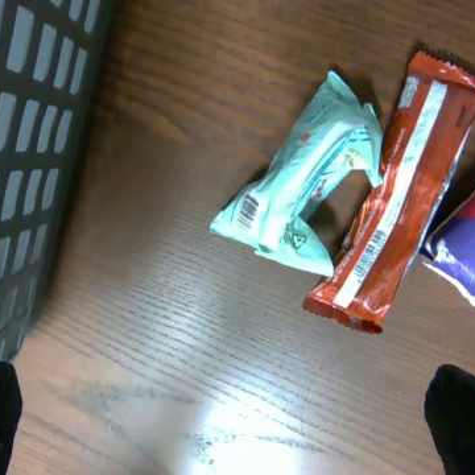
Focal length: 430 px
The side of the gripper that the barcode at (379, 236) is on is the right.
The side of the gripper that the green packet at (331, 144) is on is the right.
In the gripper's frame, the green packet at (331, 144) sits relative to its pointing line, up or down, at 0.014 m up.
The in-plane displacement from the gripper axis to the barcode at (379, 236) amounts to 0.097 m right and 0.042 m down.
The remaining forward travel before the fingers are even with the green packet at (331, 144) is 0.167 m.
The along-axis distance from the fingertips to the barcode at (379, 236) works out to 0.164 m.
